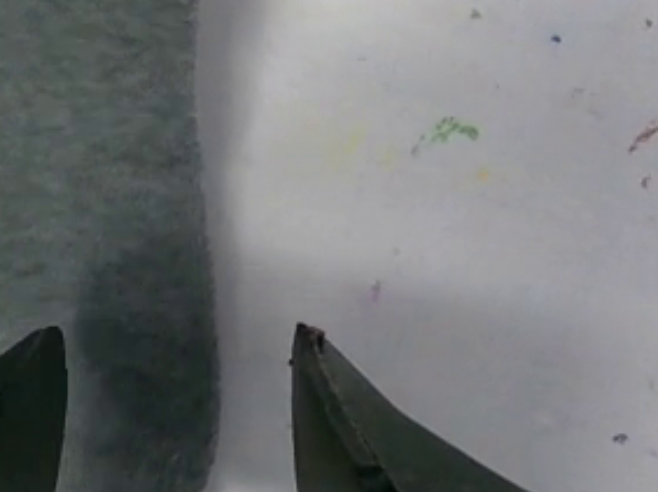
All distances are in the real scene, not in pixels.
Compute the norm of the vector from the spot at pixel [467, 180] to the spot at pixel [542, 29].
Around 2.6 centimetres, point to point.

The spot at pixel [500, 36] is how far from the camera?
14.6 centimetres.

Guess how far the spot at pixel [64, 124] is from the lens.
Somewhere near 14.3 centimetres.

